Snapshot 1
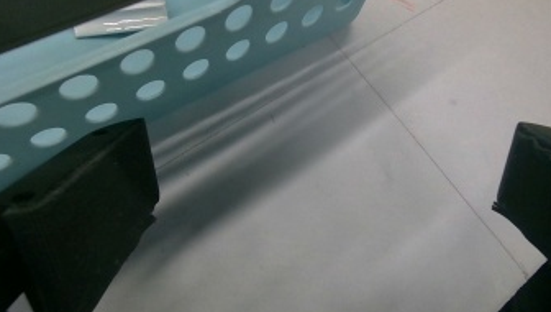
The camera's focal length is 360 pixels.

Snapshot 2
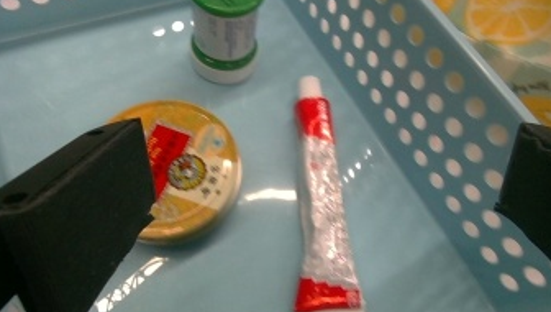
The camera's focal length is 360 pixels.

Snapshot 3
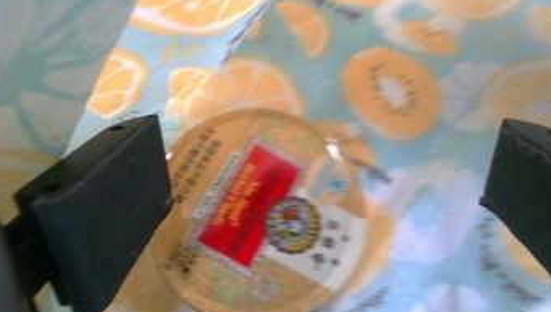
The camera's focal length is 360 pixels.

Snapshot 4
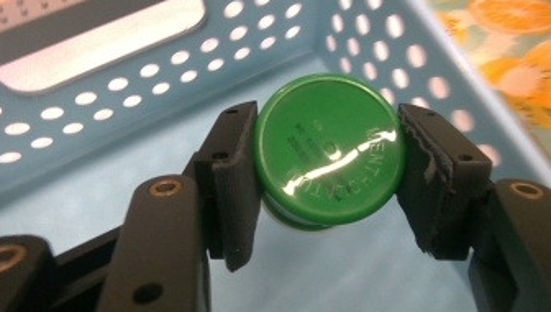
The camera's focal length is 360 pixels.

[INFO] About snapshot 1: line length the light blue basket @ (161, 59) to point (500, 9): 16.0 centimeters
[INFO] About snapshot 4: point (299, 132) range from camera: 8.3 centimeters
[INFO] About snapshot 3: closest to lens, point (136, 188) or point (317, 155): point (136, 188)
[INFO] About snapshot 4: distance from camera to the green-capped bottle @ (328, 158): 8.1 centimeters
